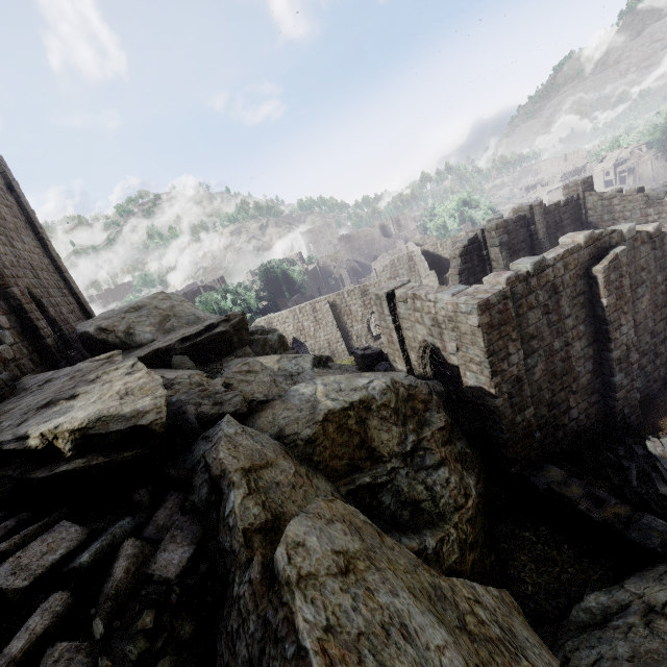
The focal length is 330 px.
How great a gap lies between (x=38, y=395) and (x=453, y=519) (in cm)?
954

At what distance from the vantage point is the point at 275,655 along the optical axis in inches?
102

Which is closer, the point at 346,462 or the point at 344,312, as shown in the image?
the point at 346,462

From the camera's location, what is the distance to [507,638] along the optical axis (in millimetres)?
4422

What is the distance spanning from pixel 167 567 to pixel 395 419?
536 cm

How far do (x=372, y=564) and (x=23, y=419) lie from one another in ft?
22.9

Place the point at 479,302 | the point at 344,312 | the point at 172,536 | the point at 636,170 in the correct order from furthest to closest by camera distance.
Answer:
the point at 636,170
the point at 344,312
the point at 479,302
the point at 172,536

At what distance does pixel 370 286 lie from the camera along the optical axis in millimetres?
30703

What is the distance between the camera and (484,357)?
31.1 ft

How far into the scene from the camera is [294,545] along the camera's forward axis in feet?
10.6

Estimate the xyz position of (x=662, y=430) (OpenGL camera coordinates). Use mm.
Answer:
(11739, -3479, -11906)

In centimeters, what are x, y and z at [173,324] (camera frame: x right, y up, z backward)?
(-762, 42, -1589)

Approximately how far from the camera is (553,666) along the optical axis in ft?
15.2

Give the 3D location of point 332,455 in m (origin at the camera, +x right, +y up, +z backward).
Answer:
(-0.01, -2.51, -6.83)

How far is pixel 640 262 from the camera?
11.9 m

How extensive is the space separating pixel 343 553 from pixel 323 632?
0.98 metres

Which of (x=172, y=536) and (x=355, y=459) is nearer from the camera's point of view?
(x=172, y=536)

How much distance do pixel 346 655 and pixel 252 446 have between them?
366 cm

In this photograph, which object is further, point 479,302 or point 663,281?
point 663,281

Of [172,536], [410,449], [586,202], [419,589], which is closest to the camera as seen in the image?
[419,589]

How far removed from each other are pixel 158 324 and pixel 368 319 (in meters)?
19.9

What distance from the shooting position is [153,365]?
12883mm

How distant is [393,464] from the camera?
7.51 m
